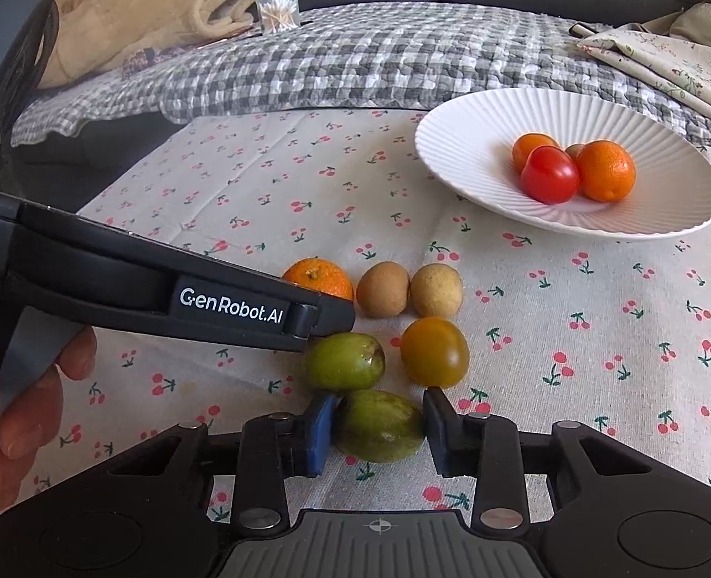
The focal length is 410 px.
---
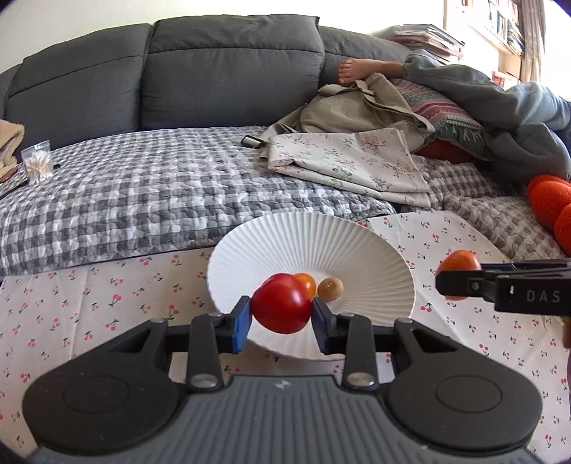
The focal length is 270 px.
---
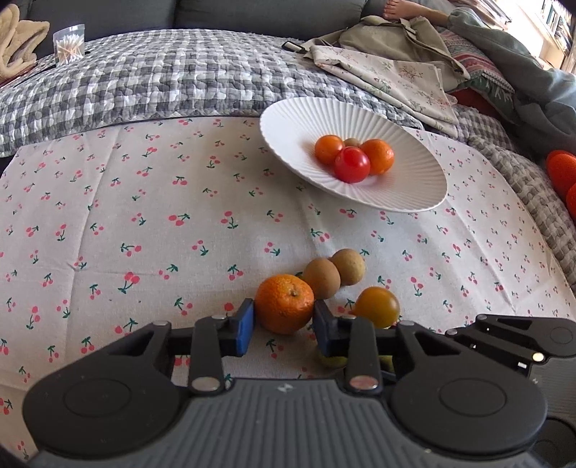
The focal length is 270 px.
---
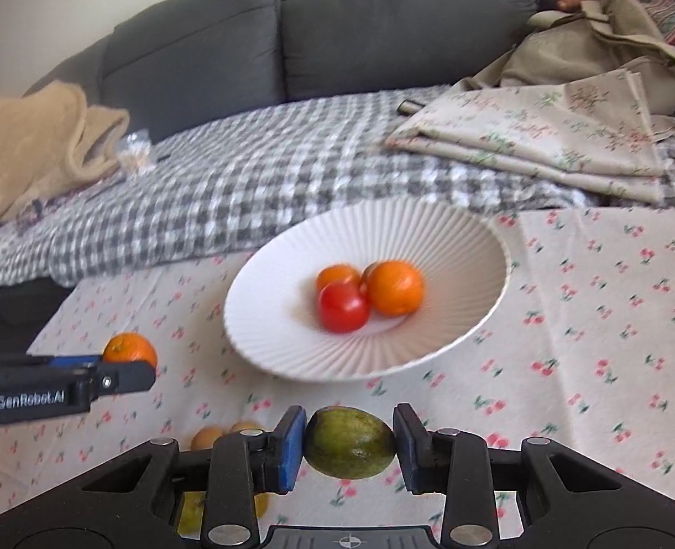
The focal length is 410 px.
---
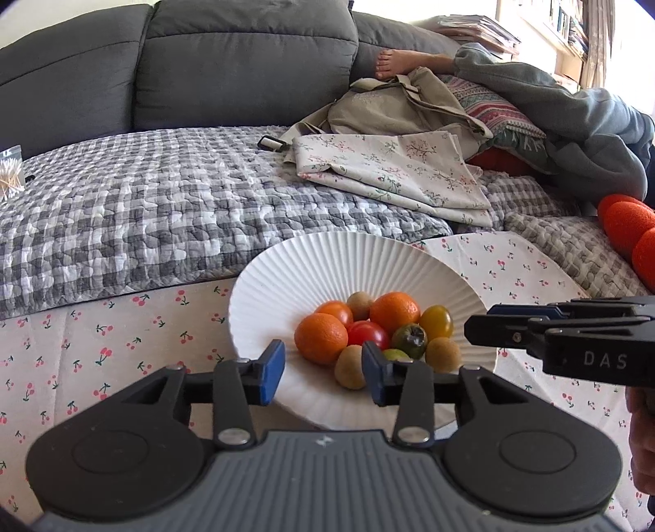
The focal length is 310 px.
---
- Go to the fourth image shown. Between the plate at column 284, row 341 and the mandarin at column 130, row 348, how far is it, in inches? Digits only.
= 4.3
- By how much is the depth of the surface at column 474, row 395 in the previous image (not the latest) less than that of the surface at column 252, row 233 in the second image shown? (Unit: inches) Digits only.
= 3.2
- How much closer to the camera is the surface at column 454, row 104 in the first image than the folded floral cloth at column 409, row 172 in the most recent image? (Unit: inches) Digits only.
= 7.1
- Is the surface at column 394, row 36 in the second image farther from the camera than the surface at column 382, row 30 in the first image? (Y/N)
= Y
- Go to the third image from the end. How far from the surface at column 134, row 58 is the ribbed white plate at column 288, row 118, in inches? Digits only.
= 10.5
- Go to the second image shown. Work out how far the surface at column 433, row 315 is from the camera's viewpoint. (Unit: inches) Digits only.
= 10.6
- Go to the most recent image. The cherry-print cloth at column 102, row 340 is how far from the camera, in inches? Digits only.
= 8.4
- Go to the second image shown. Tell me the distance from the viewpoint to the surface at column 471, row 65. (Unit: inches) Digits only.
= 38.8
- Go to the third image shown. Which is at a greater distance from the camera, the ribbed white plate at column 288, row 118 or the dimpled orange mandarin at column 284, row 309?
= ribbed white plate
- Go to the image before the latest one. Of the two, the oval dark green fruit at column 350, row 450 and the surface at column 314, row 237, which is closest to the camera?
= oval dark green fruit at column 350, row 450
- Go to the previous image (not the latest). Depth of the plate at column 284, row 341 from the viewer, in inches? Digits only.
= 11.5
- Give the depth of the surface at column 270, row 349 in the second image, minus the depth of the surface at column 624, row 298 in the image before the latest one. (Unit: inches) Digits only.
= -2.8
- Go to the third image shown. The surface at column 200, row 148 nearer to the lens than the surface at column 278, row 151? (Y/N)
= N
